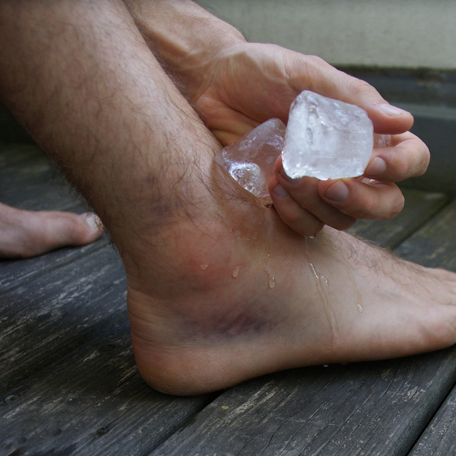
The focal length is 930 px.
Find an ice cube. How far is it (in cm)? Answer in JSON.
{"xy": [327, 139], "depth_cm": 58.2}
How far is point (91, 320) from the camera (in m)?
0.710
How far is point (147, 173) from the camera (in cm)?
58.2
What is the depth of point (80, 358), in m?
0.658
